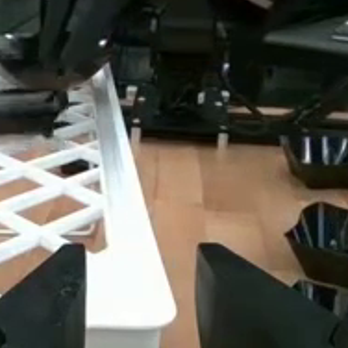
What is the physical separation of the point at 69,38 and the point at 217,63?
455 mm

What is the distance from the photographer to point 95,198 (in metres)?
0.225

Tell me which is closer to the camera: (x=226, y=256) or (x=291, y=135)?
(x=226, y=256)

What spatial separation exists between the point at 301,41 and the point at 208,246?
3.615ft

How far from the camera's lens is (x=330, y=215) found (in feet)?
1.646

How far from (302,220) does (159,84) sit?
12.54 inches

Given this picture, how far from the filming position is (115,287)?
0.506 ft

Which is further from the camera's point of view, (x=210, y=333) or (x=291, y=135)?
(x=291, y=135)

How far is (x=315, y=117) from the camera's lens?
0.797 m

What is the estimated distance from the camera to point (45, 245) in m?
0.192

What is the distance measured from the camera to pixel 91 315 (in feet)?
0.467

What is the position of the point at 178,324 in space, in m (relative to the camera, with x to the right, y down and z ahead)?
(0.002, 0.098, 0.394)

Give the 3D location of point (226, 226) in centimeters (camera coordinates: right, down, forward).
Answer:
(4.4, 4.7, 54.4)

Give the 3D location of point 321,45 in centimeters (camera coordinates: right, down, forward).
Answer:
(26.4, -23.6, 114.2)

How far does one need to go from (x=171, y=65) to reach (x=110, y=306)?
1.986ft

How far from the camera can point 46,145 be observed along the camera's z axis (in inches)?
11.20

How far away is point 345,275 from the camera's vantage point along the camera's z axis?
443 mm

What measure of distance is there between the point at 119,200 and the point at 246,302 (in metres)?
0.127

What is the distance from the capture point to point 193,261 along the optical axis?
0.480m

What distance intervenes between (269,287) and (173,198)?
1.652 ft
